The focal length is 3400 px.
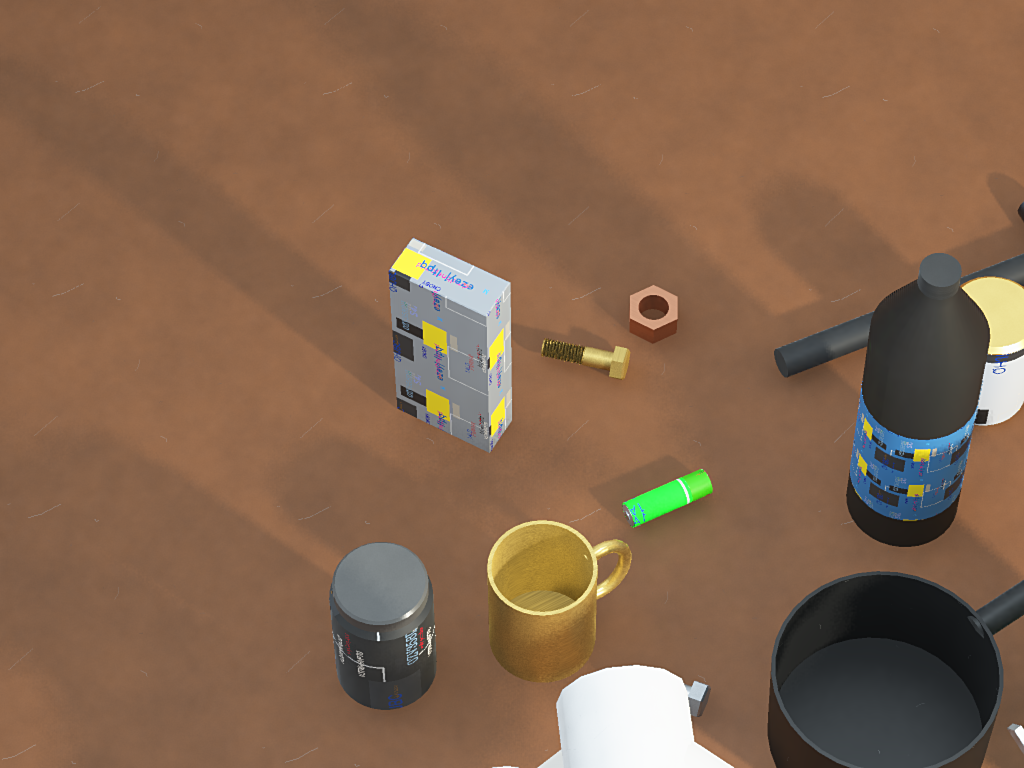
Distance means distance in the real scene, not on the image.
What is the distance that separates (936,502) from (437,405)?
400 mm

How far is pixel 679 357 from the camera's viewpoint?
9.049 ft

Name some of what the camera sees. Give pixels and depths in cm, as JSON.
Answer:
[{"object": "jar", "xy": [383, 626], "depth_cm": 247.5}, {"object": "bolt", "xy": [589, 356], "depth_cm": 273.6}]

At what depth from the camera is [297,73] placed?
292.4cm

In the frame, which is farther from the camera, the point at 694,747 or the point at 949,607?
the point at 949,607

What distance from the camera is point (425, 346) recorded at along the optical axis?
8.633 ft

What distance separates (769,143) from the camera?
287.9 cm

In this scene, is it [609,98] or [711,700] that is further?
[609,98]

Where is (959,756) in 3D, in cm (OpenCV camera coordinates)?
(32.2, 26.8, 245.0)

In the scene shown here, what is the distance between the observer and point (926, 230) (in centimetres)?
282.7

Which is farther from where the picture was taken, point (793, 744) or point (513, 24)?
point (513, 24)

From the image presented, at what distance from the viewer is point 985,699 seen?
2.54 m

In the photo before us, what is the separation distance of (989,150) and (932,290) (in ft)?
1.58

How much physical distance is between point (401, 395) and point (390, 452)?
0.152 ft

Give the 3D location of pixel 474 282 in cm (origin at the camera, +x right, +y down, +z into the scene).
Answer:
(-2.8, -7.7, 256.6)

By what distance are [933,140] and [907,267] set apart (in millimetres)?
135

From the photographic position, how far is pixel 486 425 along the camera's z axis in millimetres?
2676

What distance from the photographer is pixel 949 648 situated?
101.42 inches
